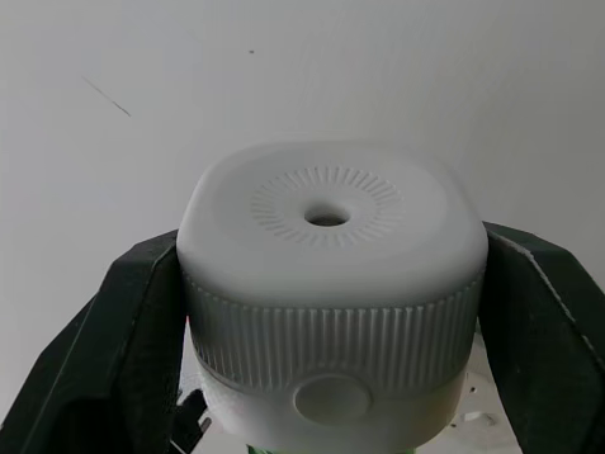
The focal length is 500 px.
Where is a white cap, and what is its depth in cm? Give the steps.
Pixel: (332, 256)
Opposite edges: (187, 298), (478, 298)
Apparent size = 478 - 187 = 291 px
Actual size ≈ 4.8 cm
Depth = focal length · actual size / apparent size = 500 · 4.8 / 291 = 8.2 cm
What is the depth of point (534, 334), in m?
0.07
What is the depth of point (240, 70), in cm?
26.7
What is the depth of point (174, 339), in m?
0.08
